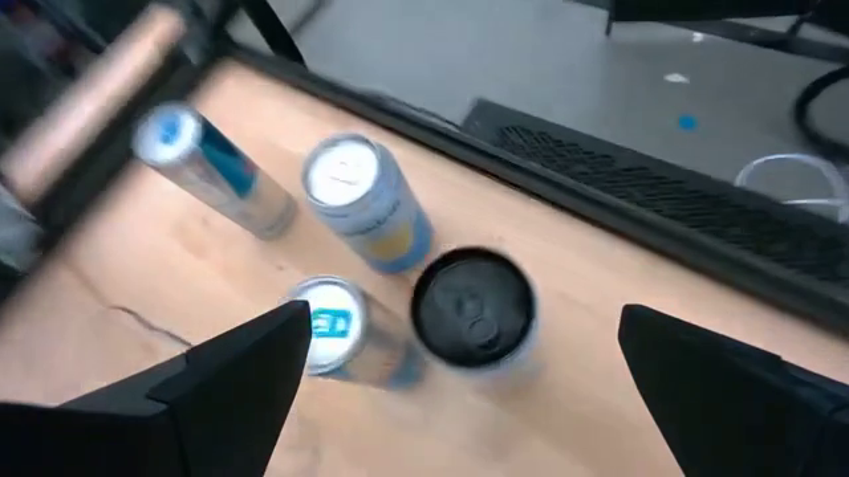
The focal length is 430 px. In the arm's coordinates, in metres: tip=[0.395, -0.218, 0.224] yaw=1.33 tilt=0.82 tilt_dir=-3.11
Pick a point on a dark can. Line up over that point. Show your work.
Dark can: pixel (474, 305)
Going straight down, the gripper lands at: (504, 358)
Gap right in the image ≈ -0.012 m
Gap up in the image ≈ 0.023 m
Image right, in the arm's axes = (cos(yaw), sin(yaw)) = (cos(1.33), sin(1.33)) = (0.238, 0.971)
Image up, in the arm's axes = (-sin(yaw), cos(yaw)) = (-0.971, 0.238)
Move = gap right * image right + gap up * image up = -0.012 * (0.238, 0.971) + 0.023 * (-0.971, 0.238) = (-0.025, -0.006) m
Goal = tip + move = (0.395, -0.218) + (-0.025, -0.006) = (0.370, -0.224) m
Distance to move = sqrt((-0.025)^2 + (-0.006)^2) = 0.026 m
Lined up already (within 0.02 m)? 0.026 >= 0.02, so no
